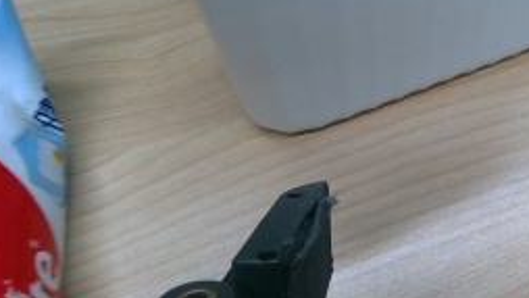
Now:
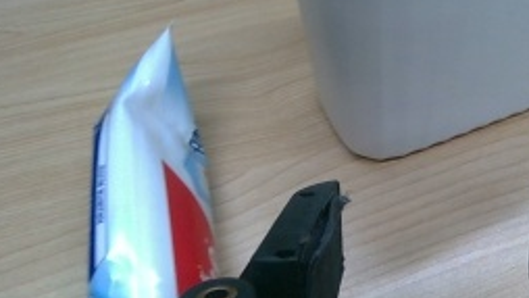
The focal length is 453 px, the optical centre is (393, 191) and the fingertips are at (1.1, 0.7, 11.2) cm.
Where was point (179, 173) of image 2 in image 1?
[0, 155]
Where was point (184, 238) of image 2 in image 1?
out of view
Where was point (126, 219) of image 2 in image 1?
out of view
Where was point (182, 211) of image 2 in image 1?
out of view
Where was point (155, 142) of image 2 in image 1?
out of view
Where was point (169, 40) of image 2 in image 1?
out of view
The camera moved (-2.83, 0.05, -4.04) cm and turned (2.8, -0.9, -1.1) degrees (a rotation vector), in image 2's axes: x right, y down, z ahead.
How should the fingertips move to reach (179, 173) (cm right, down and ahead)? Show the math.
Match in image 1: (0, 155)
Lens distortion: small
With the camera's turn undone = (0, 155) rotated by (-2.8, 0.9, 1.1) degrees = (14, 170)
Parallax in x = 14 - 179 = -165 px
Pixels from centre = 14 - 393 = -379 px
Depth = (focal length × move right - pixels from centre × move ahead) / parallax = (453 × (-2.83) - (-379) × (-4.04)) / (-165) = (-1281.99 - 1531.16) / (-165) = -2813.15 / (-165) = 17.0 cm
Right of the camera = (x - centre x) × depth / focal length = (179 - 393) × 17.0 / 453 = -8.0 cm
Down from the camera = (y - centre y) × depth / focal length = (173 - 191) × 17.0 / 453 = -0.7 cm
Offset = (right, down, depth) - fingertips = (-8.0, -0.7, 17.0) - (1.1, 0.7, 11.2) = (-9.1, -1.4, 5.8) cm
Is that point where the fingertips would close? no
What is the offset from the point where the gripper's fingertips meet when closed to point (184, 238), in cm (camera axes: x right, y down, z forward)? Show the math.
Match in image 1: out of view, so can't triangulate
Depth by eye ≈ 15.2 cm
Right of the camera = (x - centre x) × depth / focal length = (184 - 393) × 15.2 / 453 = -7.0 cm
Down from the camera = (y - centre y) × depth / focal length = (238 - 191) × 15.2 / 453 = 1.6 cm
Offset = (right, down, depth) - fingertips = (-7.0, 1.6, 15.2) - (1.1, 0.7, 11.2) = (-8.1, 0.9, 4.0) cm
Is that point where the fingertips would close? no
